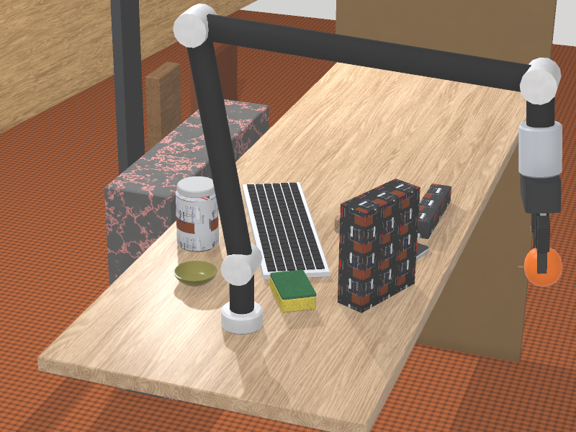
> How far does the bowl located at (195, 273) lie from the point of view of this shot in feet?
8.2 ft.
> Checking: how far is the keyboard located at (284, 230) from my camera right now in feet?
8.7 ft.
> Which one is deeper in the image, the spot at pixel (335, 367) or the box located at (433, 209)?
The box located at (433, 209).
